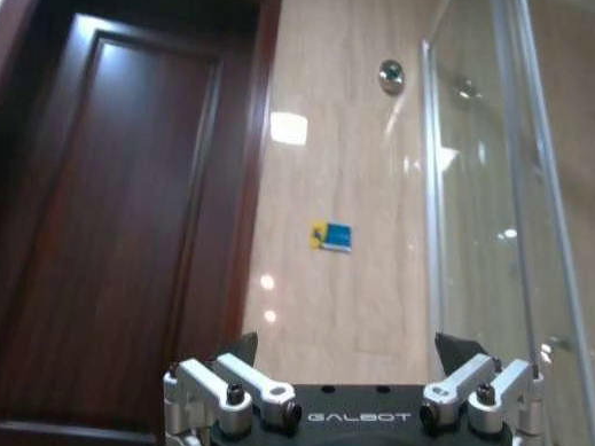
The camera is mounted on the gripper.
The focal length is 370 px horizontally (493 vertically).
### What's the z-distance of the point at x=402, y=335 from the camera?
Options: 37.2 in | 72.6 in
37.2 in

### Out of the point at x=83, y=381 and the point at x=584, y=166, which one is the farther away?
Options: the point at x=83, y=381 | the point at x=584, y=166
the point at x=584, y=166

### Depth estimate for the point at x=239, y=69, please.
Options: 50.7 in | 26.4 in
50.7 in

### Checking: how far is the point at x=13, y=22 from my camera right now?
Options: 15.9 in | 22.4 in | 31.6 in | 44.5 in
44.5 in

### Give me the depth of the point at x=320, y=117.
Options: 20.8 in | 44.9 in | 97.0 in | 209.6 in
44.9 in

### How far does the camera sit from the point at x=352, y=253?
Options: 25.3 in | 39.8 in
39.8 in

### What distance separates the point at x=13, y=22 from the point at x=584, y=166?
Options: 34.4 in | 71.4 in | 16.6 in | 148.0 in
71.4 in

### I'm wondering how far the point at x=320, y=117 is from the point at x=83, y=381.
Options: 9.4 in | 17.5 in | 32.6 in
32.6 in

